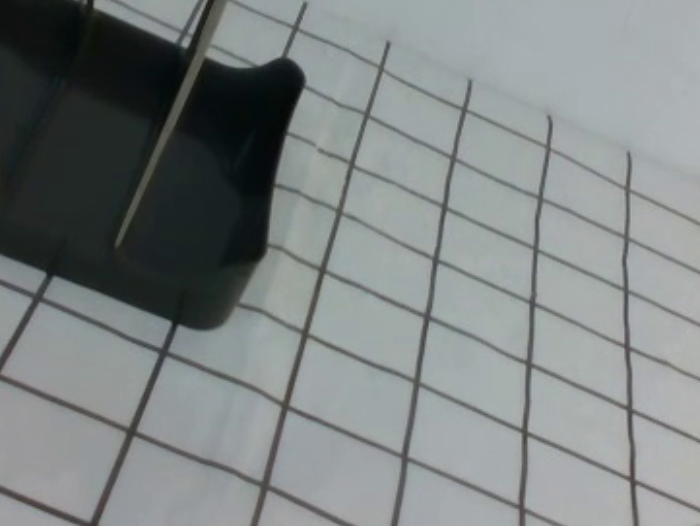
* **closest between the surface at (462, 96) and the surface at (326, 328):** surface at (326, 328)
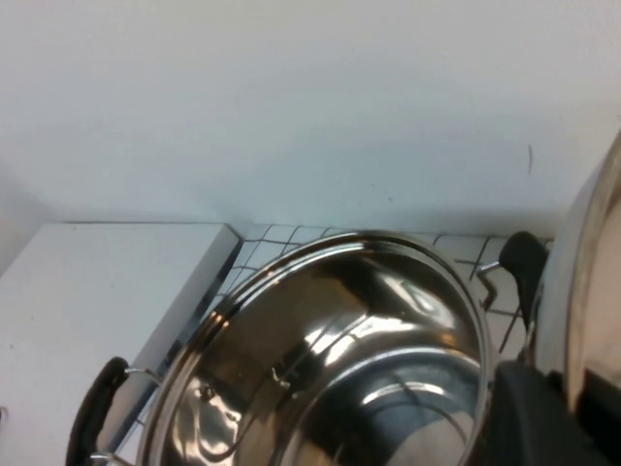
* **closest between the surface at (119, 115) and the surface at (388, 59):** surface at (388, 59)
